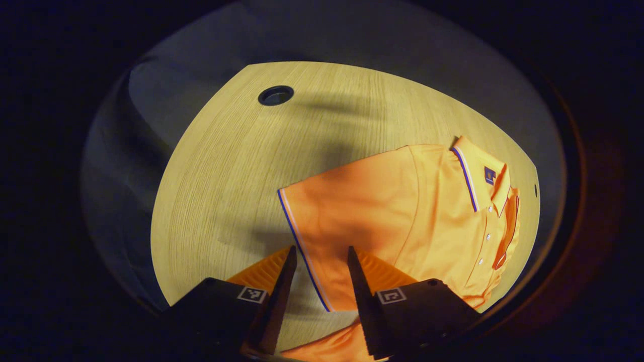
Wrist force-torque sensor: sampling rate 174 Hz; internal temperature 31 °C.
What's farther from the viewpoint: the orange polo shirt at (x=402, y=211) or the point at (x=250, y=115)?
The point at (x=250, y=115).

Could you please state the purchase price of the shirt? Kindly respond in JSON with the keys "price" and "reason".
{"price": null, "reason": "The purchase price cannot be determined from the photo."}

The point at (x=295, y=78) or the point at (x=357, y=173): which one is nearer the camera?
The point at (x=357, y=173).

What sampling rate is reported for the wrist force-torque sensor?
The reported sampling rate of the wrist force-torque sensor is 174 Hz.

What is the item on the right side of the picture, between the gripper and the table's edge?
An orange collared shirt

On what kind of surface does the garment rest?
The garment rests on a light wood-grain tabletop.

